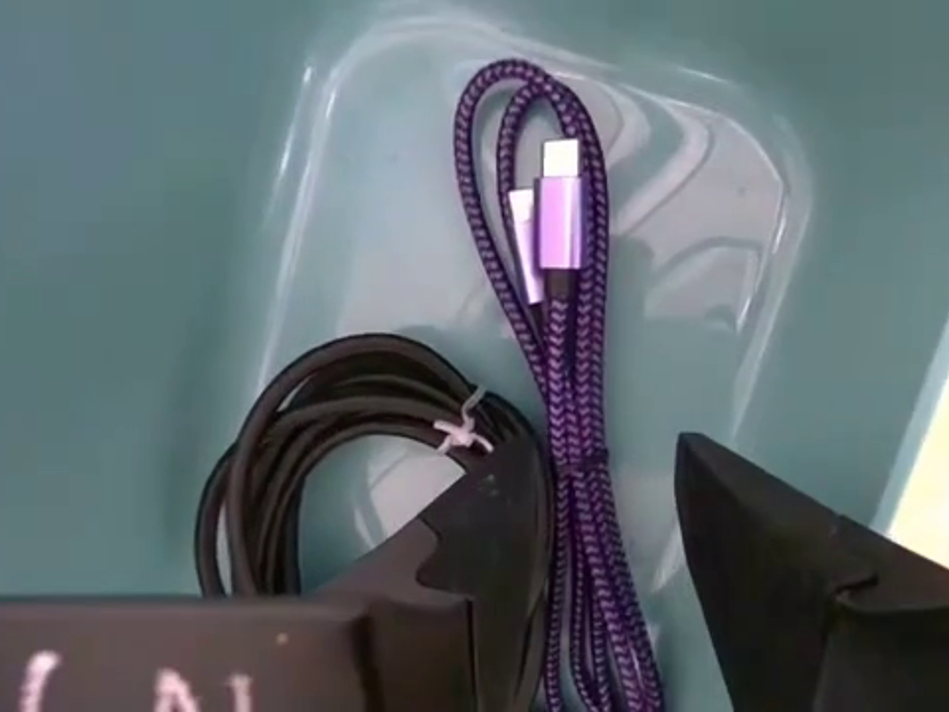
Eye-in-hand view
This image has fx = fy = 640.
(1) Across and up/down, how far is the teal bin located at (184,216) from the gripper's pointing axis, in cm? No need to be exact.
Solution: left 9 cm / up 4 cm
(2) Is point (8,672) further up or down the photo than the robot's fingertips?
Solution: down
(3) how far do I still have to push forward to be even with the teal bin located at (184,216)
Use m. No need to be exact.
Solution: approx. 0.04 m
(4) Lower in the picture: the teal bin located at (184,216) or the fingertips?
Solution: the fingertips
